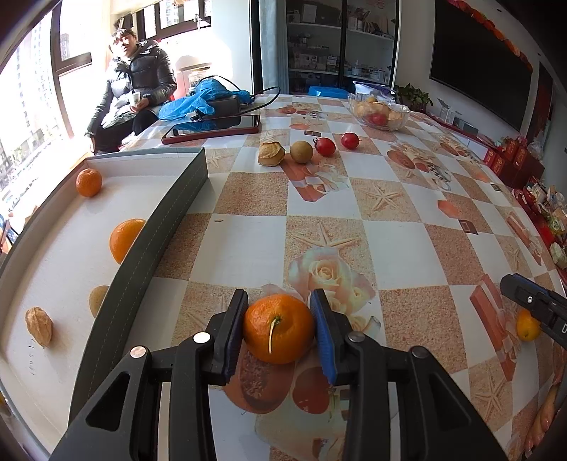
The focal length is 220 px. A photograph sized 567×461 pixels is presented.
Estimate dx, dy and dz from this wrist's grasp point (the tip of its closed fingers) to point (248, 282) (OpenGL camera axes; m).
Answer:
(-0.018, 0.009, -0.005)

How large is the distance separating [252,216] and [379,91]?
1.73 metres

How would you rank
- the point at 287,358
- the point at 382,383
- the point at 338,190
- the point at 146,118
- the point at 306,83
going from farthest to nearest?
the point at 306,83, the point at 146,118, the point at 338,190, the point at 287,358, the point at 382,383

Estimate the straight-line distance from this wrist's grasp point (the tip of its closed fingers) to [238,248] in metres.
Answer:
0.05

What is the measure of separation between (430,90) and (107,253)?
2555 millimetres

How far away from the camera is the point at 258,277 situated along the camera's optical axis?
138mm

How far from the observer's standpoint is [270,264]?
14.4cm

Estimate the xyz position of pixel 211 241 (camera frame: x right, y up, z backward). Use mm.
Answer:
(-50, 1, -157)

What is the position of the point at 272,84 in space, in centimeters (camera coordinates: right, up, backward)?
(-3.8, 106.5, -119.1)

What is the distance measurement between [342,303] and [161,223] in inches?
5.25

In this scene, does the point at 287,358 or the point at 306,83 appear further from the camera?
the point at 306,83

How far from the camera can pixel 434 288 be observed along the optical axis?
12.6 centimetres

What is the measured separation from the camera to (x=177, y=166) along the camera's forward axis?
207mm

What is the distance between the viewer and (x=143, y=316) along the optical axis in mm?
116

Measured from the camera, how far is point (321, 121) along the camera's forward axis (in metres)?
0.33

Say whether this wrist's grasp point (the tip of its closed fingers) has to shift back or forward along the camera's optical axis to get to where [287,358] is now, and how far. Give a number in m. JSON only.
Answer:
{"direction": "back", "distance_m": 0.039}

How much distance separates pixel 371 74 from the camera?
4.331 ft

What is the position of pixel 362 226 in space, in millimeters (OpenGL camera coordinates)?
(68, 13, -167)

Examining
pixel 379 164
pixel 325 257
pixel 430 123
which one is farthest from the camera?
pixel 430 123

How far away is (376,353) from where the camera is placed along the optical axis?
65mm

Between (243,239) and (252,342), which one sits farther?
(243,239)

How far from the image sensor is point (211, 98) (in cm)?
32.9

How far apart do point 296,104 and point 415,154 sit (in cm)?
27.9

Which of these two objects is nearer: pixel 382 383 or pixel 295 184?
pixel 382 383

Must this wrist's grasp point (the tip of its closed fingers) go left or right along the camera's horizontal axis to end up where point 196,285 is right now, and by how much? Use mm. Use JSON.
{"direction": "left", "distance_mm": 53}

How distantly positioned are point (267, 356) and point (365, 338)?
4.5 cm

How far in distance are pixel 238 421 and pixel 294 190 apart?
18.2 centimetres
